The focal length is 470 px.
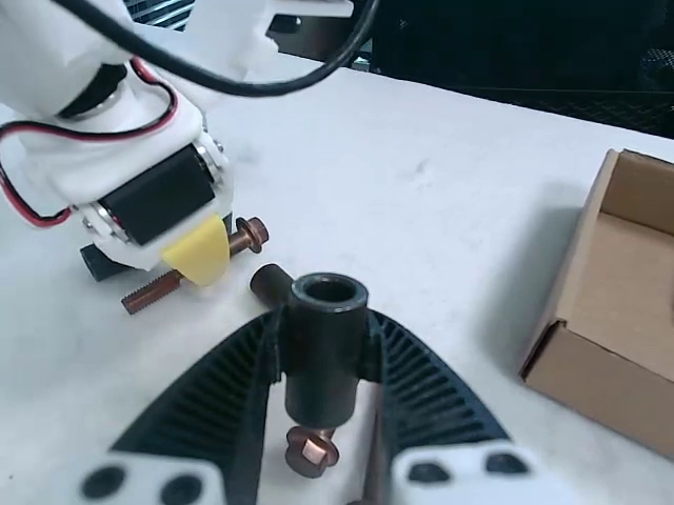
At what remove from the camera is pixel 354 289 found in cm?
11.8

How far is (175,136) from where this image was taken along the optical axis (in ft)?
0.465

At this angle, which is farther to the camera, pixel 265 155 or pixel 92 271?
pixel 265 155

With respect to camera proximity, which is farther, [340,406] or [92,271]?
[92,271]

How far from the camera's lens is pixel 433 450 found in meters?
0.079

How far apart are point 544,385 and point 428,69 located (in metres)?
0.665

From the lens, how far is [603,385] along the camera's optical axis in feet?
0.590

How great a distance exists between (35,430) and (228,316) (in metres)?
0.087

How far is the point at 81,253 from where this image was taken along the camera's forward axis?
23.0cm

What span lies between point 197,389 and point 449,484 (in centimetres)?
5.1

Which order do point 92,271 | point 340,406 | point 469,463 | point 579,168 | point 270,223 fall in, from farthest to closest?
1. point 579,168
2. point 270,223
3. point 92,271
4. point 340,406
5. point 469,463

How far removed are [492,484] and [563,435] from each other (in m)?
0.147

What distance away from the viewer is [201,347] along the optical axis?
0.214 metres

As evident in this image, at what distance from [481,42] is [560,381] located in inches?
24.96

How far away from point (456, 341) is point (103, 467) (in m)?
0.181

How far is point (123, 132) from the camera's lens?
138mm

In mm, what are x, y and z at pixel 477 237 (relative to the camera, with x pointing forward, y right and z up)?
(291, 80, 10)

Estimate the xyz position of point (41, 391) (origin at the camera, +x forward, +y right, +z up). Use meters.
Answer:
(0.194, -0.124, -0.057)

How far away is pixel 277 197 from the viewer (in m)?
0.312

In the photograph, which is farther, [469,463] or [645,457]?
[645,457]

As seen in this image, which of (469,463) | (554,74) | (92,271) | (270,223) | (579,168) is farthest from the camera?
(554,74)

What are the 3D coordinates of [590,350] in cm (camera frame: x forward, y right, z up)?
(17.4, 8.9, -3.6)

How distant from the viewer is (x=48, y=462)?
0.173 m
